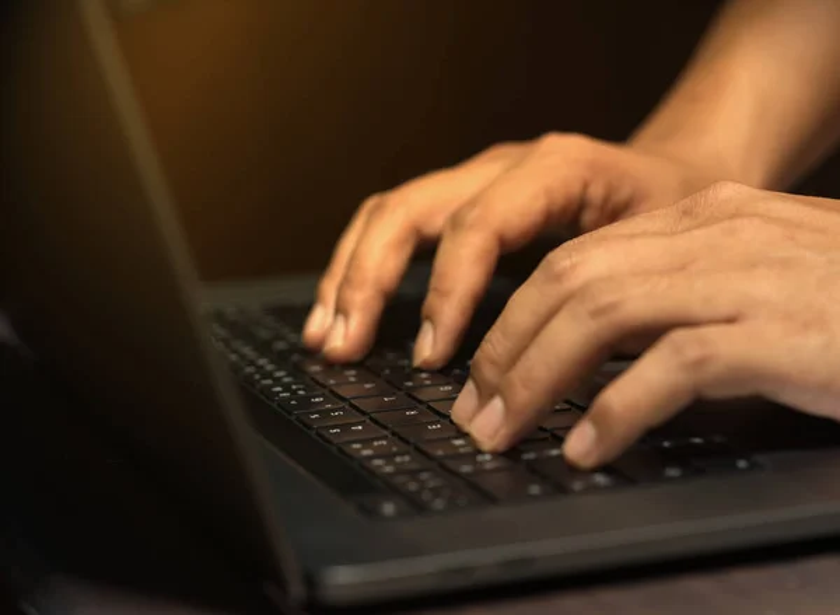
[request] Give the depth of the laptop keyboard at [423, 429] relative to the camera. Answer in mm. Answer in JSON.
[reply] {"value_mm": 611}
